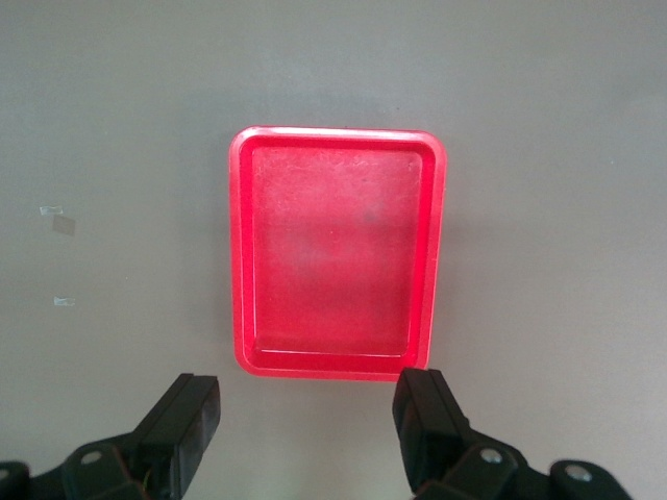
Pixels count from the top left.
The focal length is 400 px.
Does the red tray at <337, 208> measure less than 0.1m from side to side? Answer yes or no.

no

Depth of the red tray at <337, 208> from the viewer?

0.529m

